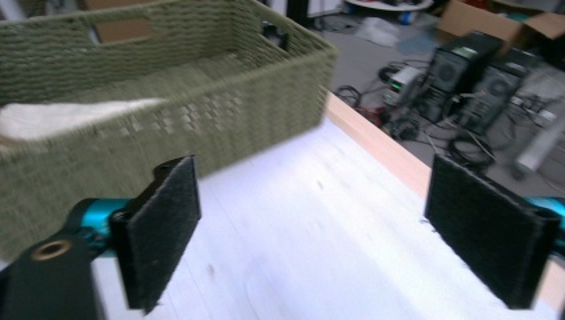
Q1. Determine whether pixel [481, 107] or pixel [385, 56] is closer to the camera.
A1. Pixel [481, 107]

Q2. Pixel [145, 148] or pixel [523, 107]: which one is nearer the camera?
A2. Pixel [145, 148]

Q3. the camera and pixel [541, 15] more than 300 cm apart? Write 1 for yes and 0 for no.
A3. 0

Q4. Judge whether pixel [191, 142] lies more than 58 cm away from the camera. Write 1 for yes and 0 for no.
A4. 0

Q5. Compute the norm of the vector from pixel [541, 15] to pixel [385, 56]. No need to be exact.
A5. 100 cm

Q6. Distance from pixel [481, 107] to pixel [191, 142]? No need to be exact.
A6. 154 cm

Q7. How far away does pixel [161, 158] sit from the point where this was shot? No need to be exact.
A7. 29 cm

